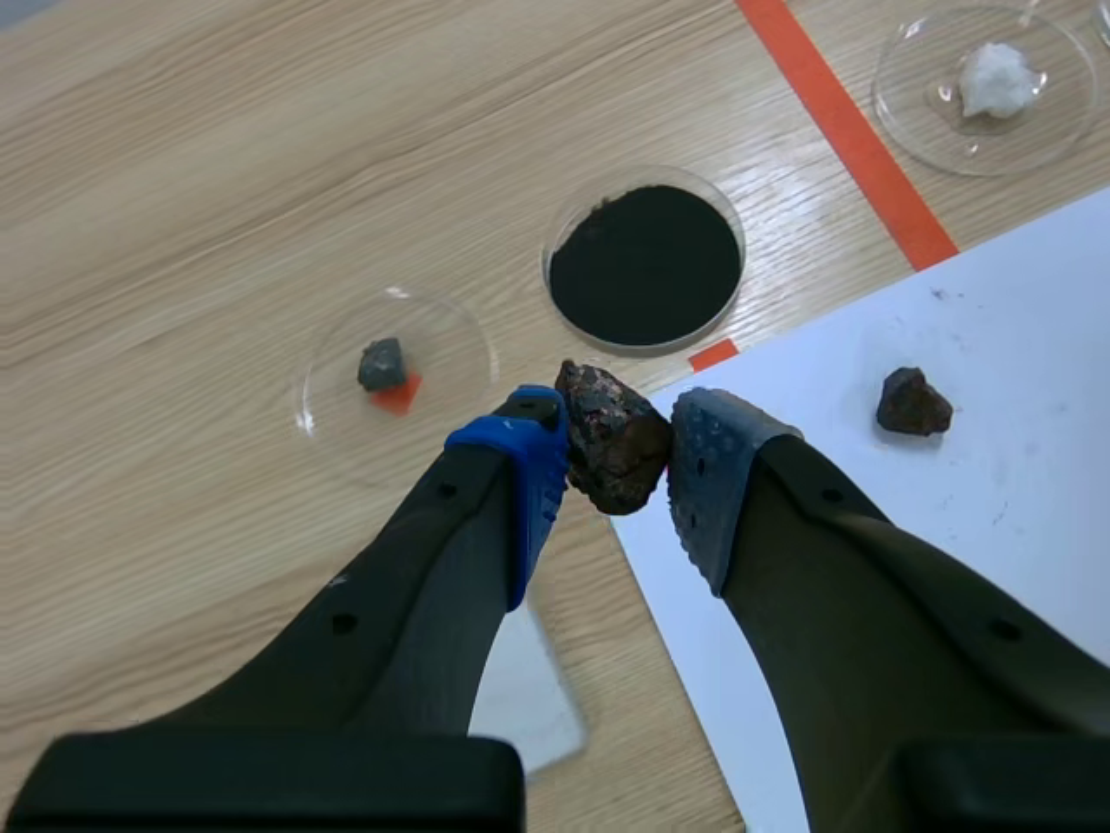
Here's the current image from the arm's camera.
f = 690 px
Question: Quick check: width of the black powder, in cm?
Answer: 8.0 centimetres

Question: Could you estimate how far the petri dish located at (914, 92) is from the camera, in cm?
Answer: 30.7 centimetres

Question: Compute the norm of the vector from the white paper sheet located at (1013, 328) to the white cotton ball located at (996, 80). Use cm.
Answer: 11.0 centimetres

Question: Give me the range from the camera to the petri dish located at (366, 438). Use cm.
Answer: 30.2 centimetres

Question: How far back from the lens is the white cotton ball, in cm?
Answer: 28.7 centimetres

